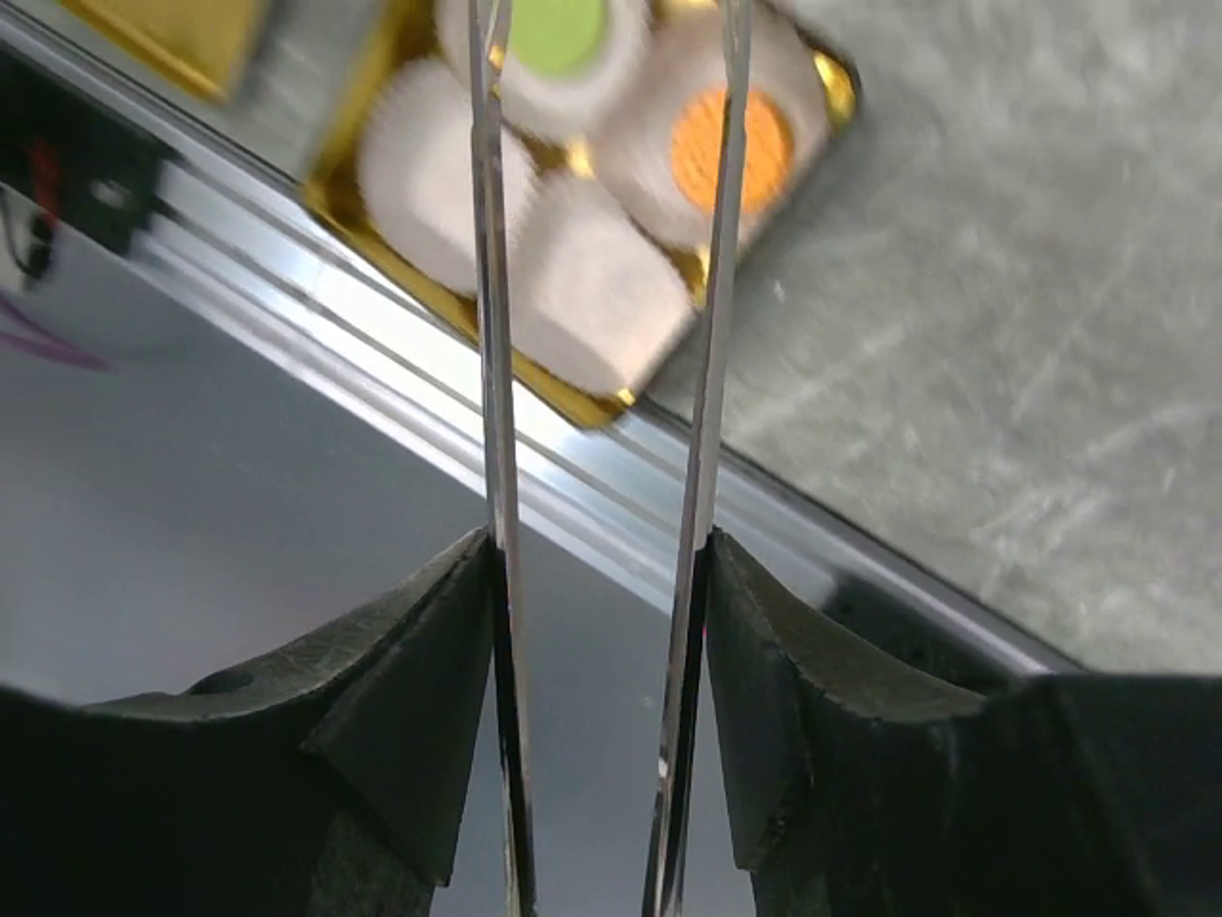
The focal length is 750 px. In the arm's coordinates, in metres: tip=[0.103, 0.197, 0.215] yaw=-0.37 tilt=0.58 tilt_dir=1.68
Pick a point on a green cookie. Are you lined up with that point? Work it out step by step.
Green cookie: at (558, 35)
Going straight down, the gripper lands at: (755, 333)
Offset right in the picture ≈ -0.085 m
Offset up in the picture ≈ 0.123 m
Picture right, in the arm's axes = (cos(yaw), sin(yaw)) = (cos(-0.37), sin(-0.37)) = (0.932, -0.362)
Picture up, in the arm's axes = (-sin(yaw), cos(yaw)) = (0.362, 0.932)
Move = offset right * picture right + offset up * picture up = -0.085 * (0.932, -0.362) + 0.123 * (0.362, 0.932) = (-0.035, 0.145) m
Goal = tip + move = (0.103, 0.197) + (-0.035, 0.145) = (0.068, 0.342) m
Distance to move = sqrt((-0.035)^2 + 0.145^2) = 0.149 m
Lined up (within 0.02 m)? 0.149 >= 0.02, so no
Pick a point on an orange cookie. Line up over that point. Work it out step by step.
Orange cookie: at (764, 176)
Going straight down, the gripper lands at: (755, 333)
Offset right in the picture ≈ 0.003 m
Offset up in the picture ≈ 0.068 m
Picture right, in the arm's axes = (cos(yaw), sin(yaw)) = (cos(-0.37), sin(-0.37)) = (0.932, -0.362)
Picture up, in the arm's axes = (-sin(yaw), cos(yaw)) = (0.362, 0.932)
Move = offset right * picture right + offset up * picture up = 0.003 * (0.932, -0.362) + 0.068 * (0.362, 0.932) = (0.027, 0.062) m
Goal = tip + move = (0.103, 0.197) + (0.027, 0.062) = (0.130, 0.259) m
Distance to move = sqrt(0.027^2 + 0.062^2) = 0.068 m
Lined up already (within 0.02 m)? 0.068 >= 0.02, so no
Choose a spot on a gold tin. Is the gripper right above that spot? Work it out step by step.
Gold tin: at (573, 398)
Going straight down, the gripper lands at: (755, 333)
Offset right in the picture ≈ -0.075 m
Offset up in the picture ≈ -0.026 m
Picture right, in the arm's axes = (cos(yaw), sin(yaw)) = (cos(-0.37), sin(-0.37)) = (0.932, -0.362)
Picture up, in the arm's axes = (-sin(yaw), cos(yaw)) = (0.362, 0.932)
Move = offset right * picture right + offset up * picture up = -0.075 * (0.932, -0.362) + (-0.026) * (0.362, 0.932) = (-0.079, 0.003) m
Goal = tip + move = (0.103, 0.197) + (-0.079, 0.003) = (0.024, 0.200) m
Distance to move = sqrt((-0.079)^2 + 0.003^2) = 0.079 m
Lined up (within 0.02 m)? 0.079 >= 0.02, so no
